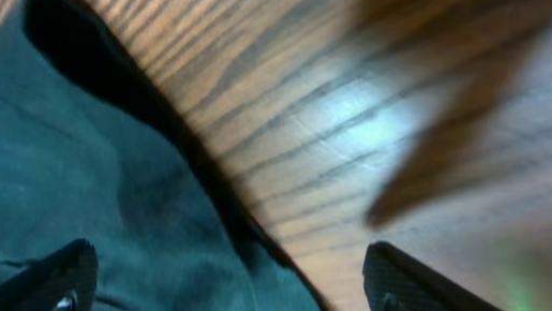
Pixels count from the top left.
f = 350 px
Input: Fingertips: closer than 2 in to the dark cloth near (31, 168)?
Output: No.
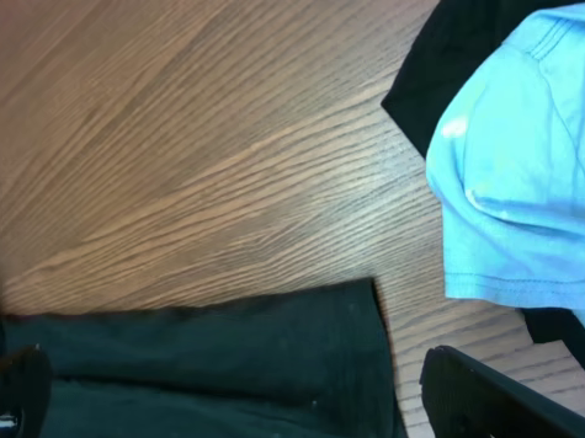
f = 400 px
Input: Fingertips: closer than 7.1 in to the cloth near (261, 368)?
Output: No.
